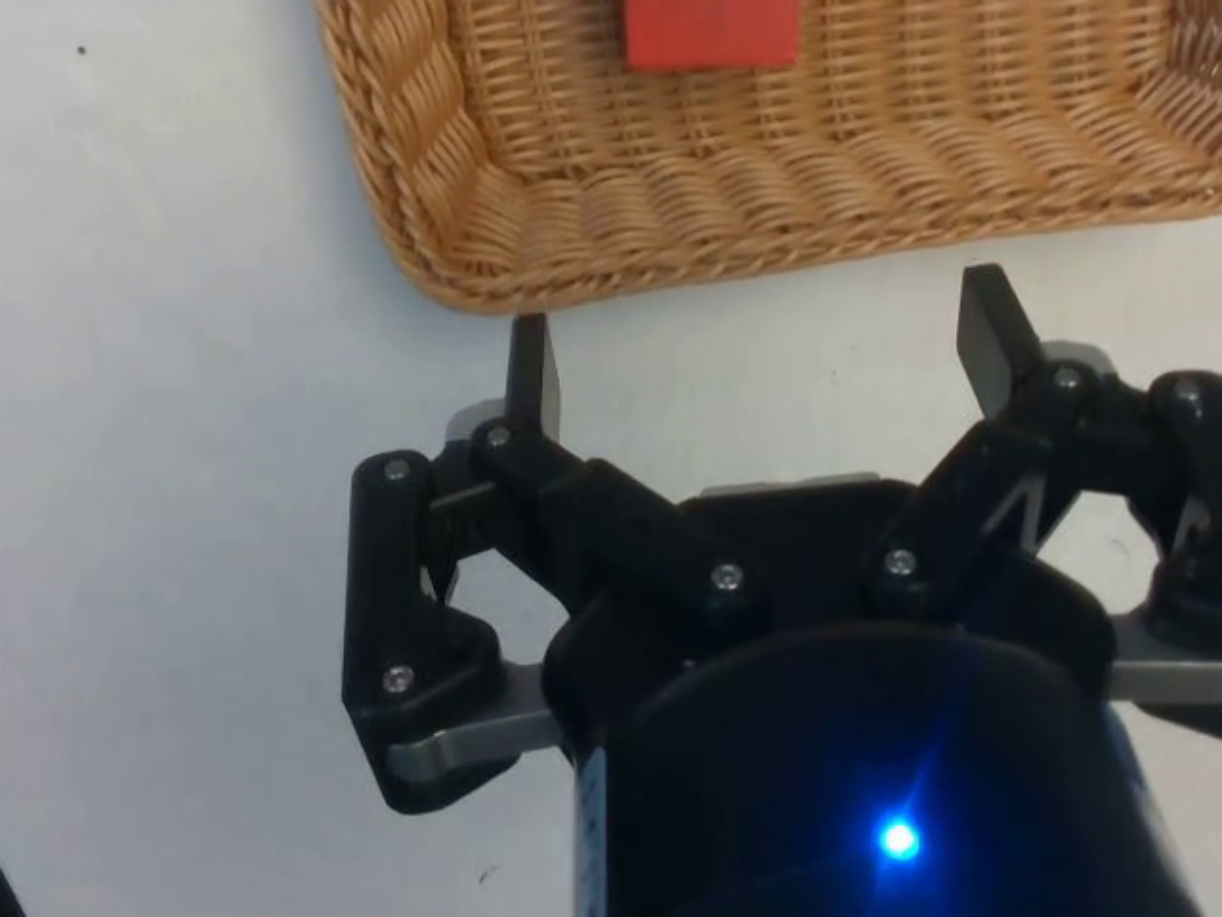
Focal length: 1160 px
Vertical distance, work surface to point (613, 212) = 37 mm.
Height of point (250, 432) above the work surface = 0 mm.
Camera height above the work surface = 427 mm.
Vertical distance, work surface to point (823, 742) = 340 mm.
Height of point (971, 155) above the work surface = 36 mm.
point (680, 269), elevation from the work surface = 66 mm.
